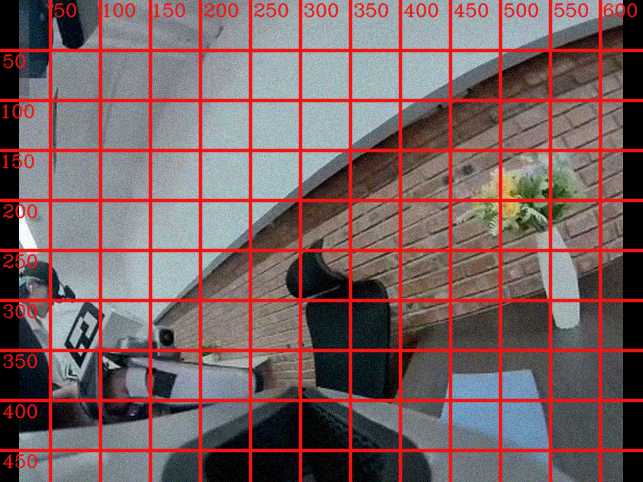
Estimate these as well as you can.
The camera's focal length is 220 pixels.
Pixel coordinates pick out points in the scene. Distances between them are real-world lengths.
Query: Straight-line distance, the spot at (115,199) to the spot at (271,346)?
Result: about 9.5 feet
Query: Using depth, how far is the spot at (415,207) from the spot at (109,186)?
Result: about 10.3 feet
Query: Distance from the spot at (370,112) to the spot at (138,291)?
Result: about 11.7 feet
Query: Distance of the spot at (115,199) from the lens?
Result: about 7.2 feet
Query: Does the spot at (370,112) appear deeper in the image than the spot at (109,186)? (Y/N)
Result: N
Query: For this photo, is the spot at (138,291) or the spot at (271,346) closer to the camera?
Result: the spot at (271,346)
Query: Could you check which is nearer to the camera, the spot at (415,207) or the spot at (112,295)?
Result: the spot at (415,207)
